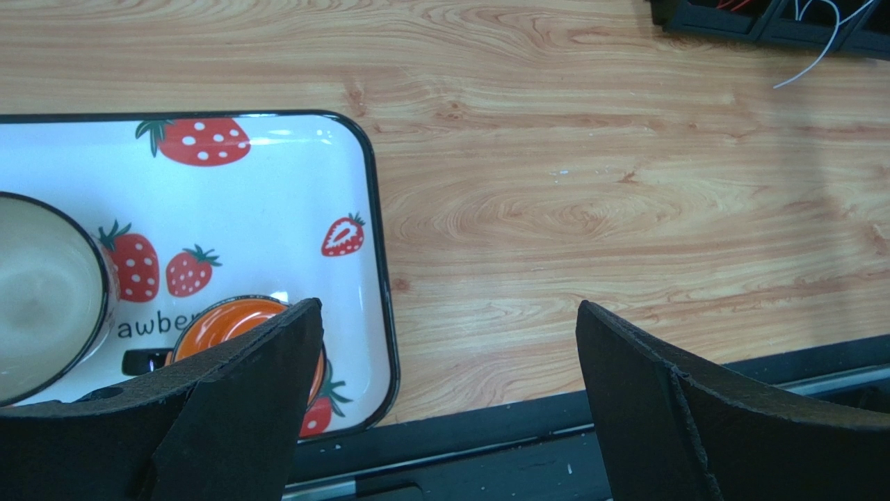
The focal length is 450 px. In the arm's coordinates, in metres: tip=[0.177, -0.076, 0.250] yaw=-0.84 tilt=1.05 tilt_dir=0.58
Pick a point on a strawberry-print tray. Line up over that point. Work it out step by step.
Strawberry-print tray: pixel (261, 177)
Going straight down, the gripper lands at: (378, 320)
Error right in the picture ≈ -0.101 m
Error up in the picture ≈ 0.115 m
Picture right, in the arm's axes = (cos(yaw), sin(yaw)) = (cos(-0.84), sin(-0.84)) = (0.667, -0.745)
Picture up, in the arm's axes = (-sin(yaw), cos(yaw)) = (0.745, 0.667)
Move = error right × picture right + error up × picture up = -0.101 × (0.667, -0.745) + 0.115 × (0.745, 0.667) = (0.018, 0.152) m
Goal = tip + move = (0.177, -0.076) + (0.018, 0.152) = (0.195, 0.076) m
Length of the move = √(0.018² + 0.152²) = 0.153 m
Lined up before moving (within 0.02 m)? 0.153 ≥ 0.02, so no
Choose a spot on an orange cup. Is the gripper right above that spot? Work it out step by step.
Orange cup: pixel (224, 323)
Going straight down, the gripper lands at: (378, 320)
Error right in the picture ≈ -0.100 m
Error up in the picture ≈ -0.005 m
Picture right, in the arm's axes = (cos(yaw), sin(yaw)) = (cos(-0.84), sin(-0.84)) = (0.667, -0.745)
Picture up, in the arm's axes = (-sin(yaw), cos(yaw)) = (0.745, 0.667)
Move = error right × picture right + error up × picture up = -0.100 × (0.667, -0.745) + (-0.005) × (0.745, 0.667) = (-0.070, 0.071) m
Goal = tip + move = (0.177, -0.076) + (-0.070, 0.071) = (0.107, -0.005) m
Length of the move = √((-0.070)² + 0.071²) = 0.100 m
Lined up (within 0.02 m)? 0.100 ≥ 0.02, so no
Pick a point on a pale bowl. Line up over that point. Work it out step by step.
Pale bowl: pixel (42, 291)
Going straight down, the gripper lands at: (378, 320)
Error right in the picture ≈ -0.237 m
Error up in the picture ≈ 0.015 m
Picture right, in the arm's axes = (cos(yaw), sin(yaw)) = (cos(-0.84), sin(-0.84)) = (0.667, -0.745)
Picture up, in the arm's axes = (-sin(yaw), cos(yaw)) = (0.745, 0.667)
Move = error right × picture right + error up × picture up = -0.237 × (0.667, -0.745) + 0.015 × (0.745, 0.667) = (-0.147, 0.187) m
Goal = tip + move = (0.177, -0.076) + (-0.147, 0.187) = (0.030, 0.111) m
Length of the move = √((-0.147)² + 0.187²) = 0.238 m
Lined up before moving (within 0.02 m)? 0.238 ≥ 0.02, so no
